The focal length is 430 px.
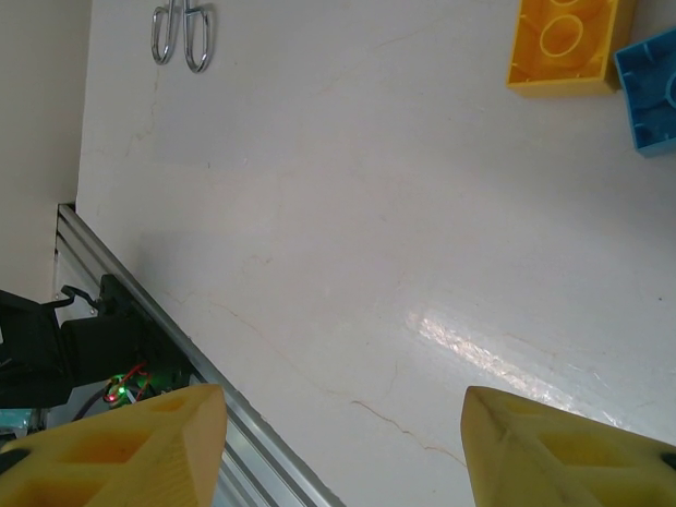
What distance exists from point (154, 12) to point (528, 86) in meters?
0.36

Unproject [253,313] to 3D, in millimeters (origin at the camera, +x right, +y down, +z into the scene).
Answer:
(-60, 43, 304)

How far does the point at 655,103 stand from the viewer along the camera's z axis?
0.13 meters

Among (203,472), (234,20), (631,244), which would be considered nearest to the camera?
(203,472)

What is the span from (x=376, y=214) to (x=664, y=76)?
0.423ft

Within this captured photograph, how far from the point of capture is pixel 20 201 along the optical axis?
0.59 metres

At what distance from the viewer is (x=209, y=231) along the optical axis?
34.0 centimetres

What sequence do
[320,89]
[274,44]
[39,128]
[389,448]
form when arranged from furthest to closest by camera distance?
[39,128] → [274,44] → [320,89] → [389,448]

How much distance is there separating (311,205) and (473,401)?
0.614 ft

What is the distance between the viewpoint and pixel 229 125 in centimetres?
31.5

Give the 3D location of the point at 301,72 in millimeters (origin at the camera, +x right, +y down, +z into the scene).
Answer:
(-22, -110, 259)

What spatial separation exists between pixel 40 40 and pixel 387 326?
58.6 cm

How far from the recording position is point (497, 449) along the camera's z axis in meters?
0.07

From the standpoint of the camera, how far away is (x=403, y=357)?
217 millimetres

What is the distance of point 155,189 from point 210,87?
12.7cm

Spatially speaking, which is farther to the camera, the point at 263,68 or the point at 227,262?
the point at 227,262

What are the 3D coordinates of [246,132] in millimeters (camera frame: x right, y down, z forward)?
(-64, -85, 300)

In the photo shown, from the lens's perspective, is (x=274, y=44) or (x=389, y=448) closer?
(x=389, y=448)

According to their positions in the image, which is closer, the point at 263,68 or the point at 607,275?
the point at 607,275

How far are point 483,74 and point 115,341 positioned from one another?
0.38m

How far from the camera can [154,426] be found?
7.1 cm

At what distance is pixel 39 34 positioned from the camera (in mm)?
526

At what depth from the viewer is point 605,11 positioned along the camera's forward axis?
0.14 m
